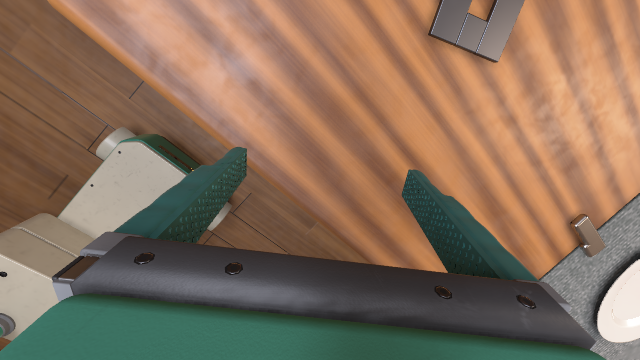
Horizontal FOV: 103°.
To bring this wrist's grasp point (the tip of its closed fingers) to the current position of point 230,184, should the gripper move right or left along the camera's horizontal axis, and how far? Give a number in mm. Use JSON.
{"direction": "left", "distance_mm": 65}

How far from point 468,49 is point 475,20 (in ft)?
0.11

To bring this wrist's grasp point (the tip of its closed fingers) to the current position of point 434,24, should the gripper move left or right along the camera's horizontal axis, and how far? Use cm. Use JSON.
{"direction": "right", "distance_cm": 14.3}

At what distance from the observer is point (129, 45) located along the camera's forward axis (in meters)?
0.29

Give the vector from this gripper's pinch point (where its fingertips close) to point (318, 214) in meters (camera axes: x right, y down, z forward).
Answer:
(-0.008, 0.060, 0.189)

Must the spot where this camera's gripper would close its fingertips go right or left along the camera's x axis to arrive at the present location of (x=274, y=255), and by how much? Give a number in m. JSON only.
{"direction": "left", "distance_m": 0.019}

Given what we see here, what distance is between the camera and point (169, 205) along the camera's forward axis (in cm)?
11.3

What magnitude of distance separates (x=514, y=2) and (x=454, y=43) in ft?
0.31

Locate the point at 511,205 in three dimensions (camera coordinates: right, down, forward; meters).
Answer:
(0.342, 0.046, 0.457)

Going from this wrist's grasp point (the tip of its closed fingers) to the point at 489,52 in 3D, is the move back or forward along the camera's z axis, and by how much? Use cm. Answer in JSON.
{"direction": "forward", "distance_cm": 14.8}

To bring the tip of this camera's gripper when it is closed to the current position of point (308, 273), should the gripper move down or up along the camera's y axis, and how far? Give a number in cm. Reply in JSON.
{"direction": "down", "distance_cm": 3.2}

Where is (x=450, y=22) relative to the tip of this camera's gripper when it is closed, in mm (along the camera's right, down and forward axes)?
(165, -200, 127)

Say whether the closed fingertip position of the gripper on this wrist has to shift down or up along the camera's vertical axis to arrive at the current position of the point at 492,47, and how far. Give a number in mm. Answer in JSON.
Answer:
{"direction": "up", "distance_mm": 177}

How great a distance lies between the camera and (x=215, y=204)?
0.15 meters

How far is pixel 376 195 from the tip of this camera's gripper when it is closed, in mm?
215

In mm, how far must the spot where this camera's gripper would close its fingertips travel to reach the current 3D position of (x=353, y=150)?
176

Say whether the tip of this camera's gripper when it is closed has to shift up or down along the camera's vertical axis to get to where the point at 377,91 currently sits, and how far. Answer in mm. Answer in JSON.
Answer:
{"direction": "up", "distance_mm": 116}

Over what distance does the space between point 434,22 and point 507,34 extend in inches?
4.40

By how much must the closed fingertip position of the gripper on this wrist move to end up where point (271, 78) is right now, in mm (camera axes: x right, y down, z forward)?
(-67, -123, 118)

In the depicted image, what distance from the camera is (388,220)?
0.42m
